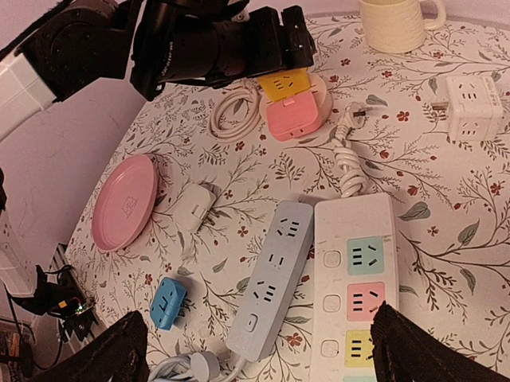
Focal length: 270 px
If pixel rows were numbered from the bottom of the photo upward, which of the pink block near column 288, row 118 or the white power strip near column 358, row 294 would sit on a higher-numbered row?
the pink block

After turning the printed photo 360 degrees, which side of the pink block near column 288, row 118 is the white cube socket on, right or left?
right

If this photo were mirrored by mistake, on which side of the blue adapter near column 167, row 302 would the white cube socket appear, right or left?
left

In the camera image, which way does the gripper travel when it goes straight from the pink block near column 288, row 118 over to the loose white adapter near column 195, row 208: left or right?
left

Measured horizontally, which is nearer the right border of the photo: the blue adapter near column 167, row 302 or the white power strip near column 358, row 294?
the white power strip

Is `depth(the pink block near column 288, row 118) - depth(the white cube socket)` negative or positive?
positive

